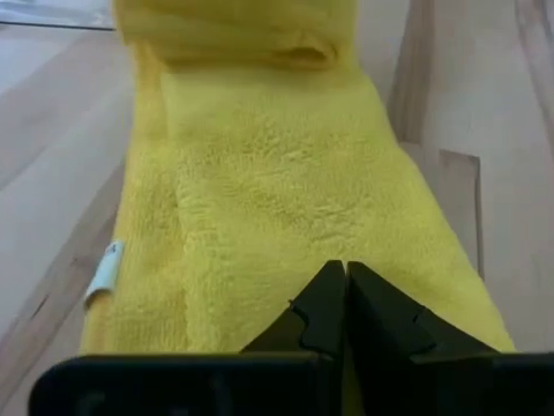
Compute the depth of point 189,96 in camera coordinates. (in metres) About 0.160 metres
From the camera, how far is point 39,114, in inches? About 7.0 inches
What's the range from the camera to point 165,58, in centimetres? About 17.4 centimetres
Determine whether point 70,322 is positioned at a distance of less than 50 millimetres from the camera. No
